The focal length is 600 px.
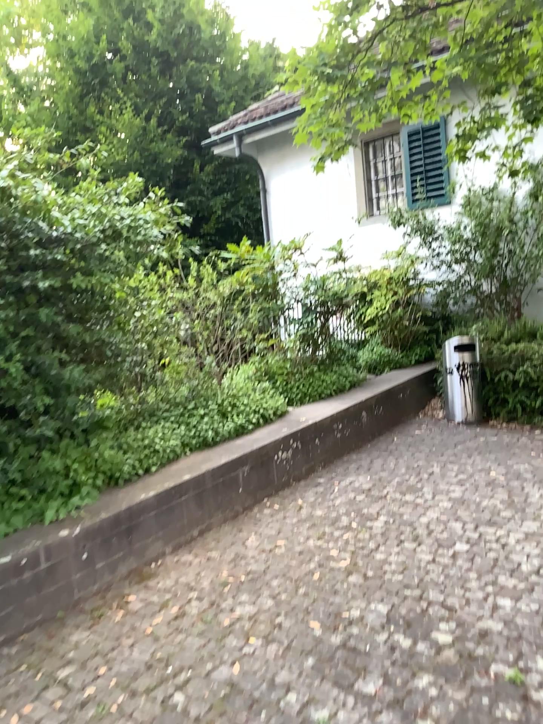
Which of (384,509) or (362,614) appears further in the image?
(384,509)

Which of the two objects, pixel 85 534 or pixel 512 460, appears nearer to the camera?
pixel 85 534

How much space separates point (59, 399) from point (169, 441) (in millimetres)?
1063

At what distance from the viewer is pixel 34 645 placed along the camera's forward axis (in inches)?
104

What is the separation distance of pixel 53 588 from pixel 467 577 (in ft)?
6.64

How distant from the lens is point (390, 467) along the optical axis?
487 cm

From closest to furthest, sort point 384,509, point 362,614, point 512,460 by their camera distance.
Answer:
1. point 362,614
2. point 384,509
3. point 512,460

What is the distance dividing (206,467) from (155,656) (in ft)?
5.15

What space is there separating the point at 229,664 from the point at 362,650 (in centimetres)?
54

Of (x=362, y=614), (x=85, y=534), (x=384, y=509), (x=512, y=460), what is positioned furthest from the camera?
(x=512, y=460)

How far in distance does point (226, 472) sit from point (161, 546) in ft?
2.38

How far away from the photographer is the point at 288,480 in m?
4.72

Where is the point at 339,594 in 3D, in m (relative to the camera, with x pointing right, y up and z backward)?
(0.33, -1.14, -2.94)

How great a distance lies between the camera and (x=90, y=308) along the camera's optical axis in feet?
11.1

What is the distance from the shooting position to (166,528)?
11.7 feet

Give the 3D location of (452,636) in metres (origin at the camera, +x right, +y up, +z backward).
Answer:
(0.75, -1.15, -2.50)

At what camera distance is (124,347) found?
3.69 m

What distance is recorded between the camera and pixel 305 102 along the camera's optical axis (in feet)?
12.6

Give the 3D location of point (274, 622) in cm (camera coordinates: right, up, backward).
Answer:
(1, -118, -271)

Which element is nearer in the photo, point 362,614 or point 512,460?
point 362,614

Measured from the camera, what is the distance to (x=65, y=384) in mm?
3248

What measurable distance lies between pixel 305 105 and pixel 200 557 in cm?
284

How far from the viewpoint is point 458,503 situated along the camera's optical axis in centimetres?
401
